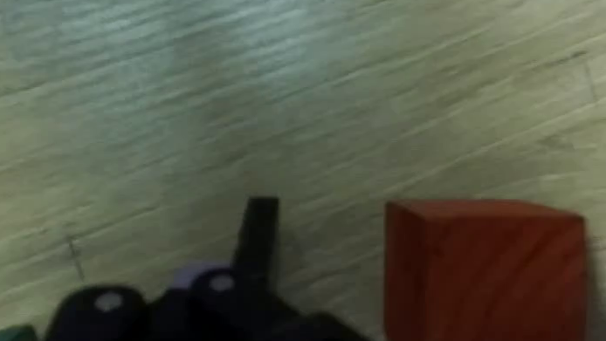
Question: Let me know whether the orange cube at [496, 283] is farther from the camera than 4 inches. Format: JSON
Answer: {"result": true}

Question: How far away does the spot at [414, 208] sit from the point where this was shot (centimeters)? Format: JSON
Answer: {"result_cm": 15.9}

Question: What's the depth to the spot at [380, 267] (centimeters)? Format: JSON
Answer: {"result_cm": 17.8}

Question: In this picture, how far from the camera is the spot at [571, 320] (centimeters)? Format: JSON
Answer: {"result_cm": 14.5}

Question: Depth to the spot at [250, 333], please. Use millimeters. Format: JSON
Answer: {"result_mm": 100}

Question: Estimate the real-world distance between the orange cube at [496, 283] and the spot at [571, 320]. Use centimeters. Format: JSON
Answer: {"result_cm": 2.0}

